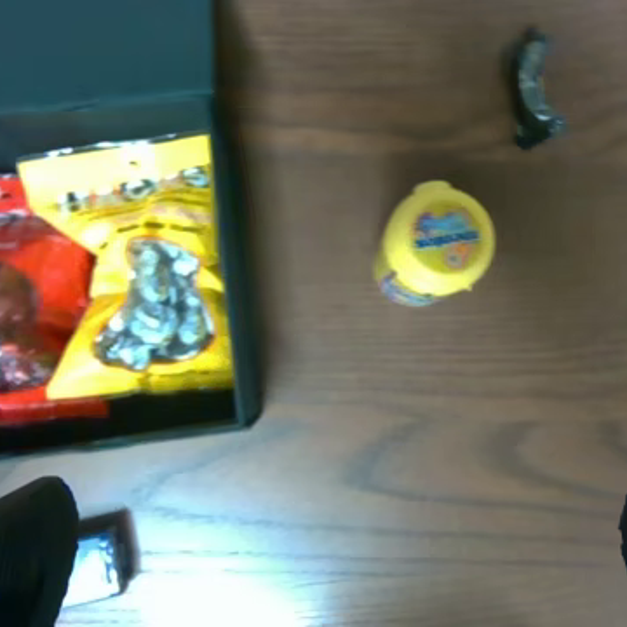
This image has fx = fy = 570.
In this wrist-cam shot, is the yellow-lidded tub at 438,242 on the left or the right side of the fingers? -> right
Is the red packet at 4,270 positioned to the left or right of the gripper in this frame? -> left
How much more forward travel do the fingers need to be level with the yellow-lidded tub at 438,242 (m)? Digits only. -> 0.206
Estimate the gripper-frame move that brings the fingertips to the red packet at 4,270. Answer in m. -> left by 0.192 / down by 0.039 / forward by 0.222
